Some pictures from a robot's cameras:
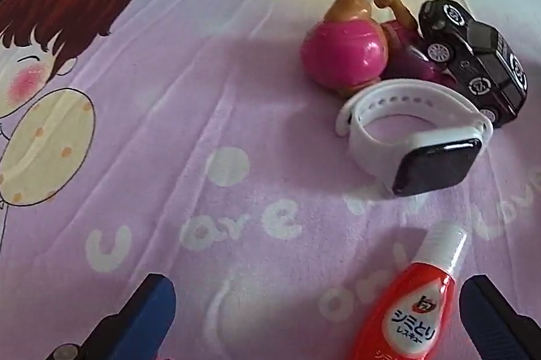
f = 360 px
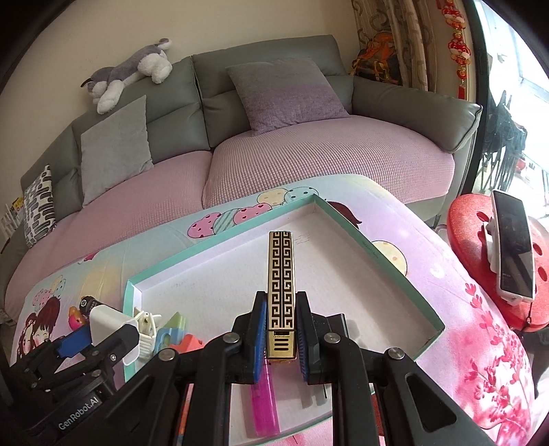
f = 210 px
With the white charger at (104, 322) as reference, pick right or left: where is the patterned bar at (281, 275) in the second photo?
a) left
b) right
b
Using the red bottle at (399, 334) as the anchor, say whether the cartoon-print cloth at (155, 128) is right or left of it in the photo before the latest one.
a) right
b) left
b
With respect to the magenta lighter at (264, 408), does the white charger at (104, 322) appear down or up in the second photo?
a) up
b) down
a
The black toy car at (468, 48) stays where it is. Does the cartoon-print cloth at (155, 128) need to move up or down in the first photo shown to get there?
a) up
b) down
a
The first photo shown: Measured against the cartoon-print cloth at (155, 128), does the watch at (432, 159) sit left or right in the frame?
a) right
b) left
a
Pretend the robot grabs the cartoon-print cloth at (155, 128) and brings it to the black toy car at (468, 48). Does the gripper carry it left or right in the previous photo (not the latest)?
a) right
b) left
a
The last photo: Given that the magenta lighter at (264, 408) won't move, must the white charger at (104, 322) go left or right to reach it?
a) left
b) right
b
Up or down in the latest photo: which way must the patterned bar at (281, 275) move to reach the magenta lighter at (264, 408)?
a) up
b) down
b
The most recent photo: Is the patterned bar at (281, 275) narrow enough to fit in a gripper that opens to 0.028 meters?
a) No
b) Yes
b
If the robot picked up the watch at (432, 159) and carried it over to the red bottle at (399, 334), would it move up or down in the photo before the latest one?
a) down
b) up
a
